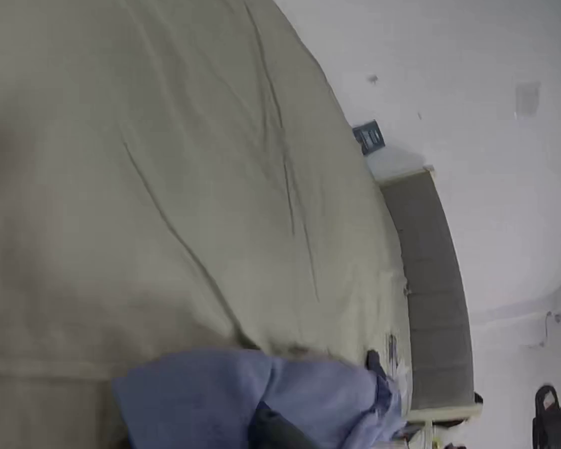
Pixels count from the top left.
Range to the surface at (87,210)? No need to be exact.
Around 10 centimetres.
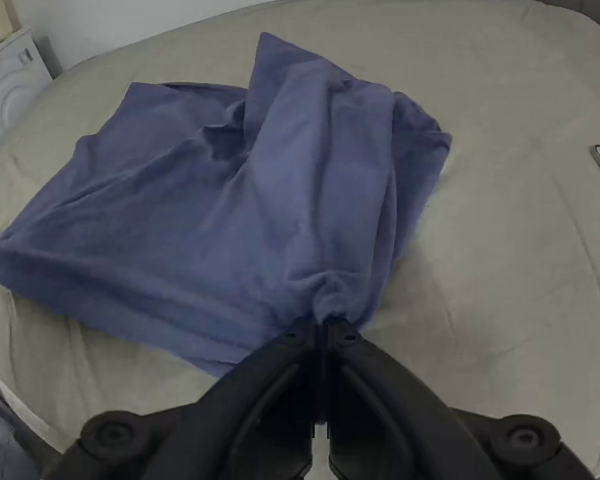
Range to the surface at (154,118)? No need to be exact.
Around 32 centimetres.
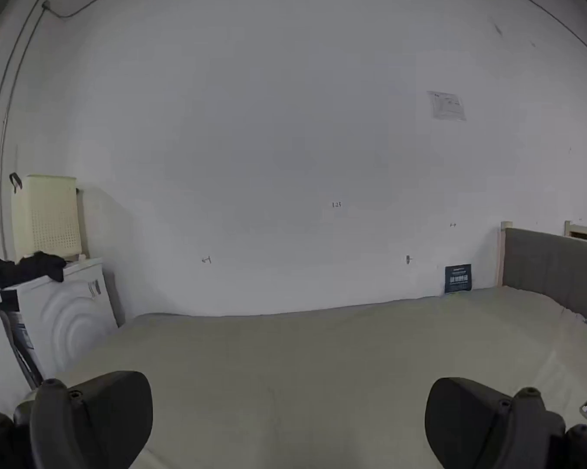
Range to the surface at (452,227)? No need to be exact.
Around 109 centimetres.
